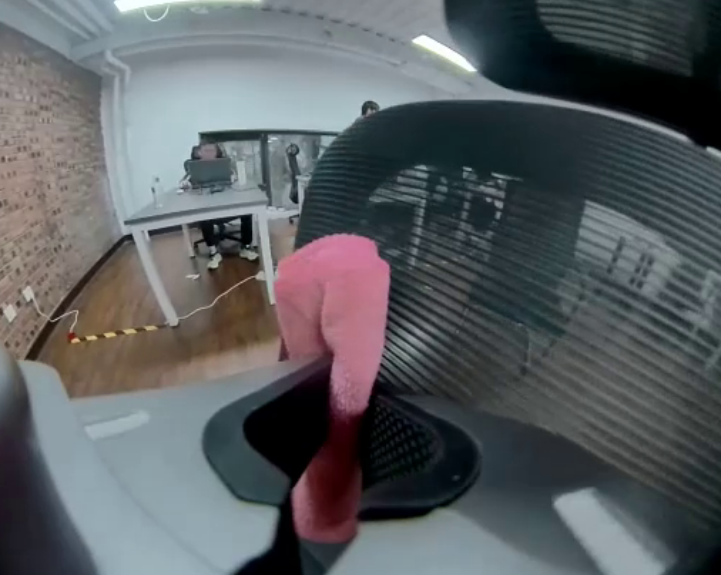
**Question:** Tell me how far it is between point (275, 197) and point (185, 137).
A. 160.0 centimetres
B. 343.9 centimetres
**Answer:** A.

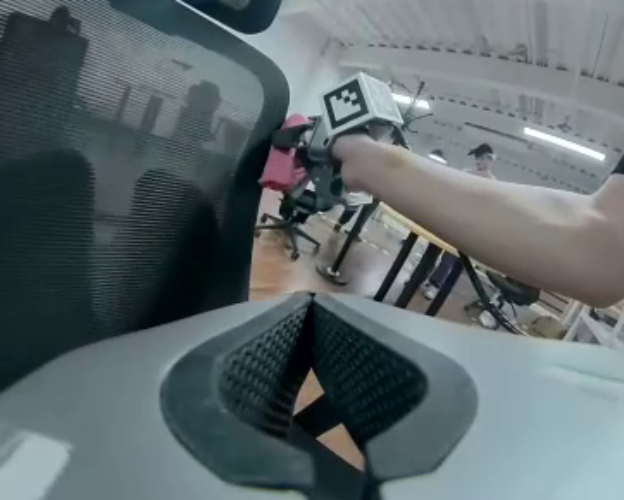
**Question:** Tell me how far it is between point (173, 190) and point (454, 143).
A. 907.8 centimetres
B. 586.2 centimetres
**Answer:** B.

